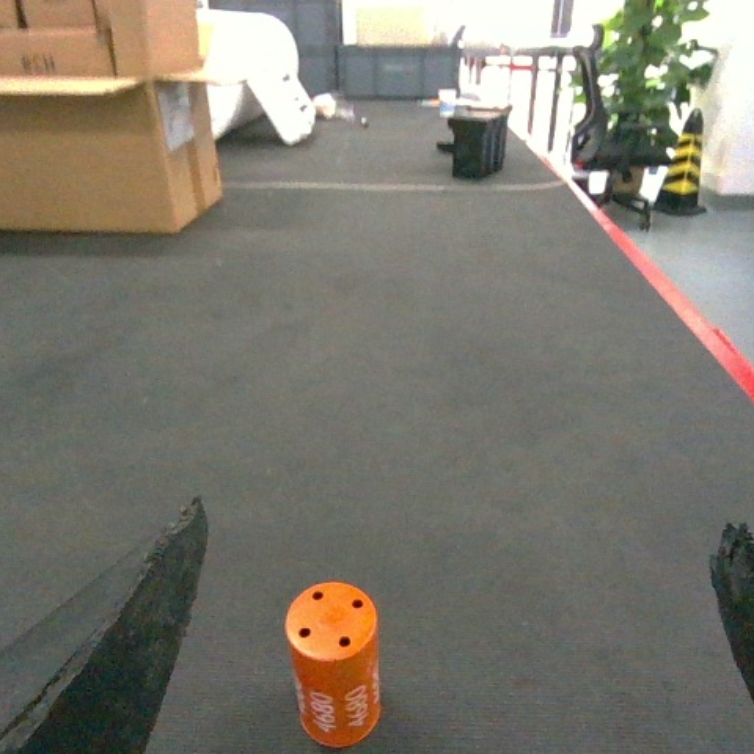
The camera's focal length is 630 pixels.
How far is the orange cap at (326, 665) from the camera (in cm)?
31.9
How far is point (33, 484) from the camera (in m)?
0.52
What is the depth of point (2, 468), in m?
0.54
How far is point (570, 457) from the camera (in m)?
0.56
